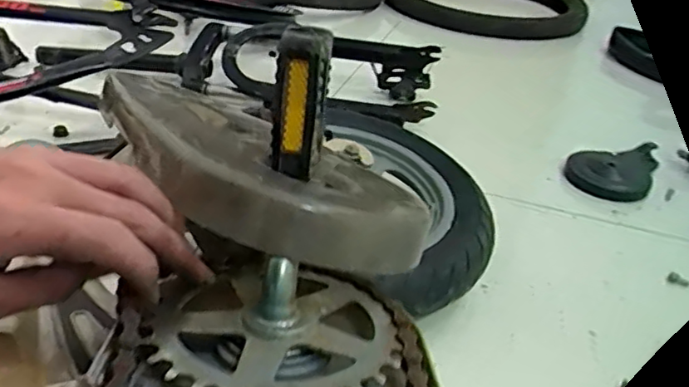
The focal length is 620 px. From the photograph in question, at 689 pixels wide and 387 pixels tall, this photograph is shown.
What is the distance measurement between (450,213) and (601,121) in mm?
817

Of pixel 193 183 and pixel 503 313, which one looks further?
pixel 503 313

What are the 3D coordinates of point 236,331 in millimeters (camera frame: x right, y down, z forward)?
(-46, 60, 265)

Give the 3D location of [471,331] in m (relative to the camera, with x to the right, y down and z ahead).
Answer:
(0.113, 0.123, 0.548)

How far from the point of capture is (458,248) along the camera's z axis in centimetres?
53.0

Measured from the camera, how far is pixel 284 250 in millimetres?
263

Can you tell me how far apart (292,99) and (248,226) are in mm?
70

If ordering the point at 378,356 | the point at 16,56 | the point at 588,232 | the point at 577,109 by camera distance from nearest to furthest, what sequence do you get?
1. the point at 378,356
2. the point at 588,232
3. the point at 16,56
4. the point at 577,109

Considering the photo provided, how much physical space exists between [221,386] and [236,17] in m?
0.84

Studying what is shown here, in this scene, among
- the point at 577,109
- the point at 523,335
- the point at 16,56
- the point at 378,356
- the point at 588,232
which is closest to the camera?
the point at 378,356

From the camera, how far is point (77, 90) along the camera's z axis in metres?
0.75

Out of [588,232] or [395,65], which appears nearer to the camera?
[588,232]

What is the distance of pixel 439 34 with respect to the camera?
1.42m

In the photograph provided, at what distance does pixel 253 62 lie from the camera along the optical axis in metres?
1.02

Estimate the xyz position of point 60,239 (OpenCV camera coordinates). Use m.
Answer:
(-0.111, 0.018, 0.240)

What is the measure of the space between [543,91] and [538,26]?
24.5 cm

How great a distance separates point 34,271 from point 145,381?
0.07m

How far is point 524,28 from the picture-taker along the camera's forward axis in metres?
1.38

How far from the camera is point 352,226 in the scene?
0.27 meters

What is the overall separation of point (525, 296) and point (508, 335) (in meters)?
0.06

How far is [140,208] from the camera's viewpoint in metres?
0.27

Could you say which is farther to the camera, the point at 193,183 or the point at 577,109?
the point at 577,109

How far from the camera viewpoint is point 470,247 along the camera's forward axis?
21.15 inches
